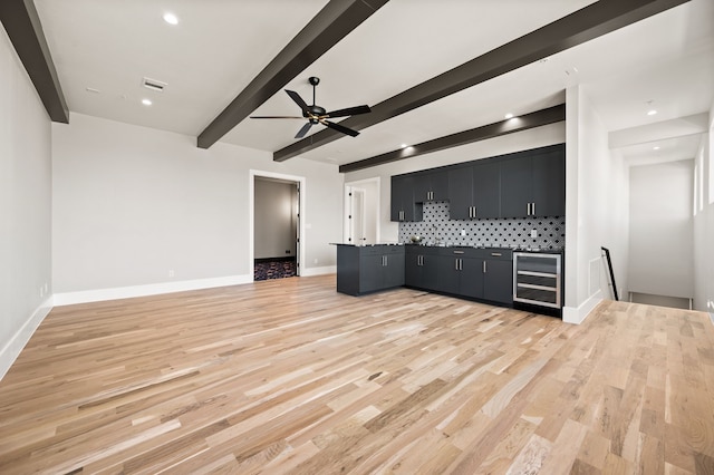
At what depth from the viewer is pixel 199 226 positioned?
601 cm

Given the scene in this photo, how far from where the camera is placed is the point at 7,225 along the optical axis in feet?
8.70

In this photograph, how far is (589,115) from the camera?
4.13 meters

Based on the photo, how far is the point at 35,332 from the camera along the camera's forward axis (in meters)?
3.39

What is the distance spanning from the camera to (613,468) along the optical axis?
150 centimetres

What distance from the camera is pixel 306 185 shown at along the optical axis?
302 inches

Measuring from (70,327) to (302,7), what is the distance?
14.2ft

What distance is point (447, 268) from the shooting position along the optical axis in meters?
5.34

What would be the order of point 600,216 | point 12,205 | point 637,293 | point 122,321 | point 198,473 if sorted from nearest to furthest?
point 198,473 < point 12,205 < point 122,321 < point 600,216 < point 637,293

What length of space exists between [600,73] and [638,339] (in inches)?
116

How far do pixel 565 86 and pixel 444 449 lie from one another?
4.21m

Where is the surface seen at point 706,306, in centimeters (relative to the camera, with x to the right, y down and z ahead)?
(537, 105, 468)

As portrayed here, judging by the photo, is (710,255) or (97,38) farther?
(710,255)

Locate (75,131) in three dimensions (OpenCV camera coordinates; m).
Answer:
(-4.43, -1.68, 4.80)

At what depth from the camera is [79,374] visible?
2.47 m

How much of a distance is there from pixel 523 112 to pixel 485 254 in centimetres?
220

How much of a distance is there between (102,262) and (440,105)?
5.86m

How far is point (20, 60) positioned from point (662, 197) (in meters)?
11.9

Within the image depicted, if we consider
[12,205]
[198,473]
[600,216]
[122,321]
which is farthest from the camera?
[600,216]

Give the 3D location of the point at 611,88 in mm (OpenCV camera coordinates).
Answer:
(3116, -1821, 3729)

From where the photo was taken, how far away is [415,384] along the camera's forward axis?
2293 millimetres

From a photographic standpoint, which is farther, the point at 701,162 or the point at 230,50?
the point at 701,162

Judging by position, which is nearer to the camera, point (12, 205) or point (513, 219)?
point (12, 205)
